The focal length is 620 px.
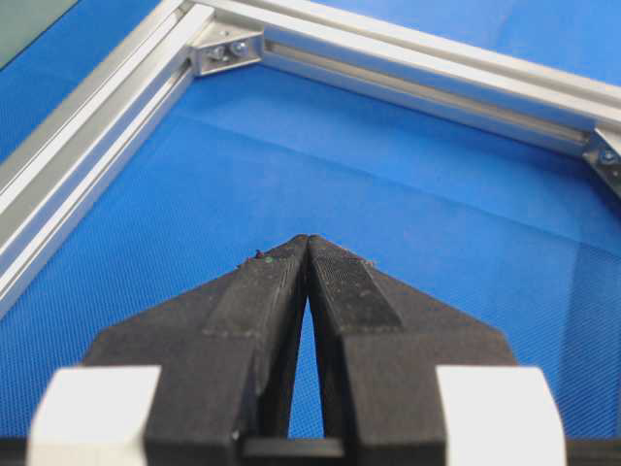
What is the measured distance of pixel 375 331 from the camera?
8.0 centimetres

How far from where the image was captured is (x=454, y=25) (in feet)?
1.32

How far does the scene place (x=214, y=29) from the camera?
346mm

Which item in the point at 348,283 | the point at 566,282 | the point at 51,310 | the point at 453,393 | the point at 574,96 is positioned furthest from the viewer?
the point at 574,96

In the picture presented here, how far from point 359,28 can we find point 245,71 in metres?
0.07

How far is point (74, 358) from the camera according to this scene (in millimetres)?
238

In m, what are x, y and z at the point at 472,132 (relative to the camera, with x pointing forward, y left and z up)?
(0.336, -0.094, 0.052)

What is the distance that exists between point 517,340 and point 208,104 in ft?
0.65

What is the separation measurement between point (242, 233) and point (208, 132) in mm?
70

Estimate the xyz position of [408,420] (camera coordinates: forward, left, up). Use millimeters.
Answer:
(62, -11, -19)

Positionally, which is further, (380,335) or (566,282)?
(566,282)

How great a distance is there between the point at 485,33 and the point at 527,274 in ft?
0.63

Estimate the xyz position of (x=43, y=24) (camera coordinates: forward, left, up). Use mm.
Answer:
(364, 152, 121)

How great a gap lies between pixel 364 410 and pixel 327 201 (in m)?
0.24

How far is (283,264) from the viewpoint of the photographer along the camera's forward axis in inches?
4.71

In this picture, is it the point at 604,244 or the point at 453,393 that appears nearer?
the point at 453,393

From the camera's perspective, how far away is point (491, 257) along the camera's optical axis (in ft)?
0.93

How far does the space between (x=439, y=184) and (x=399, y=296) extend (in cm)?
22.0

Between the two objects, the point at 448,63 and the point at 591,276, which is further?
the point at 448,63

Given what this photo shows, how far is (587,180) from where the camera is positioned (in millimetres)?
319

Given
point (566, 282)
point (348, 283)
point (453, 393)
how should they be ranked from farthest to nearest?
point (566, 282)
point (348, 283)
point (453, 393)

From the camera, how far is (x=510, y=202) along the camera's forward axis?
0.30 metres

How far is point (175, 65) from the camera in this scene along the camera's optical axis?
32.6 centimetres
